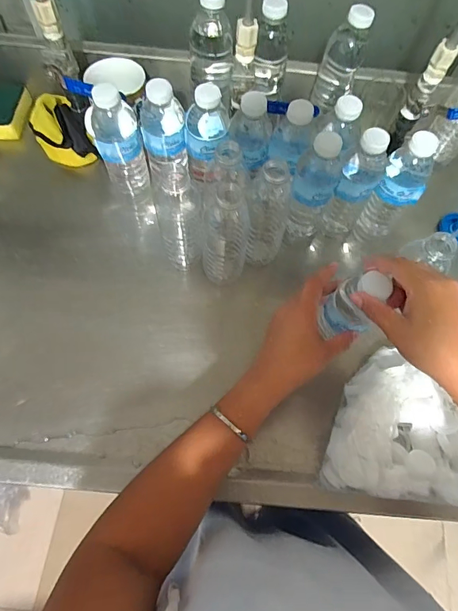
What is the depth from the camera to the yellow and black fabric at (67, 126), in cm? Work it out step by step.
Opposite edges: (42, 94), (78, 168)
True size parallel to the image plane ≈ 13.5 cm
Apparent size = √((78 − 42)² + (168 − 94)²) = 82 px
Focal length ≈ 390 px
Depth = focal length × true size ÷ apparent size = 390 × 13.5 ÷ 82 = 64.2 cm
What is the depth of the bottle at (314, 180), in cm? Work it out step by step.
Opposite edges: (331, 131), (294, 241)
True size parallel to the image plane ≈ 15.7 cm
Apparent size = √((331 − 294)² + (241 − 131)²) = 116 px
Depth = focal length × true size ÷ apparent size = 390 × 15.7 ÷ 116 = 52.8 cm
